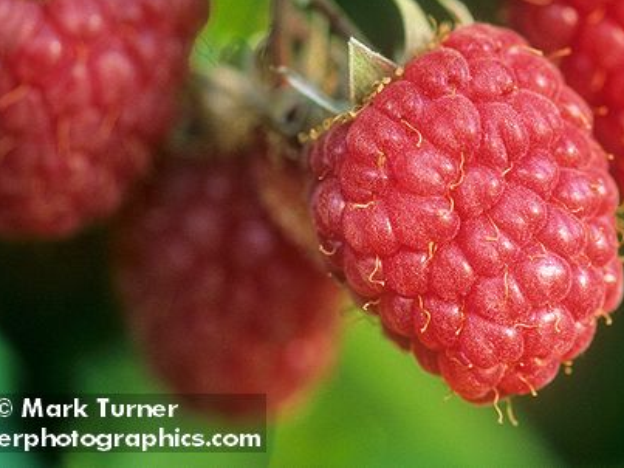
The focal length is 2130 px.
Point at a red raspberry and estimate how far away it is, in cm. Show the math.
Position in the image: (476, 213)
Edge pixels: (432, 48), (519, 392)
Size in pixels = √((519 − 432)² + (392 − 48)²) = 355 px
True size ≈ 2.1 cm
Depth = focal length × true size / size in pixels = 2130 × 2.1 / 355 = 12.6 cm
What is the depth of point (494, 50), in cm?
13.3
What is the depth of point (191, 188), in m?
0.169
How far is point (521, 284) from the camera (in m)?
0.127
